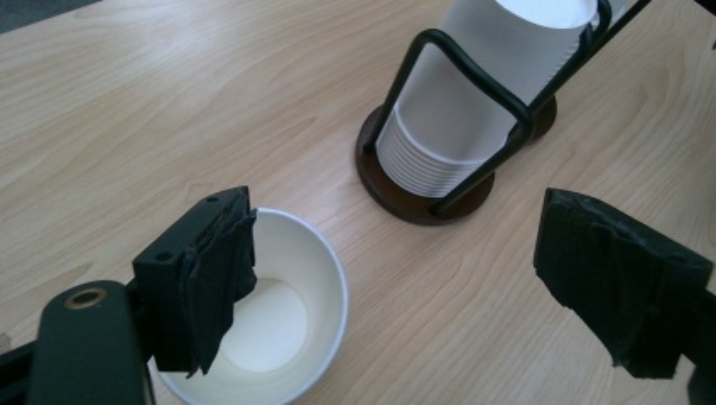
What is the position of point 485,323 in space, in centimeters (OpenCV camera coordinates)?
(8.5, 8.0, 24.1)

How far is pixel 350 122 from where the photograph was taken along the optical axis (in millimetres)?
288

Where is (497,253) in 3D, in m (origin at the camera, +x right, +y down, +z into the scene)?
(0.102, 0.038, 0.263)

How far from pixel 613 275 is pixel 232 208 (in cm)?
8.3

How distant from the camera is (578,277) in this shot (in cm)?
8.1

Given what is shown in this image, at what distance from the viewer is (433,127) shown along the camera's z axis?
202 mm

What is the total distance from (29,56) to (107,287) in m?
0.302

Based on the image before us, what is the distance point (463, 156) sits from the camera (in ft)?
0.691

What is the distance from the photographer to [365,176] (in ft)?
0.848

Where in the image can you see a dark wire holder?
[423, 198]

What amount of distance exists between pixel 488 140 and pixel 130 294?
0.184m

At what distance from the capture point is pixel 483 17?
152mm

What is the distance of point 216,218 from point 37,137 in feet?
0.804

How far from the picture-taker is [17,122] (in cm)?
24.2

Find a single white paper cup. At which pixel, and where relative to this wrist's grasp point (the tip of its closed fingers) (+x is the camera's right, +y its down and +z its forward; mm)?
(276, 324), offset (-58, 66, 103)

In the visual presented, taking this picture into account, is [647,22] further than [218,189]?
Yes

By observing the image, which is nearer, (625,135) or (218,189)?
(218,189)

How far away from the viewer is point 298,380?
0.147 m
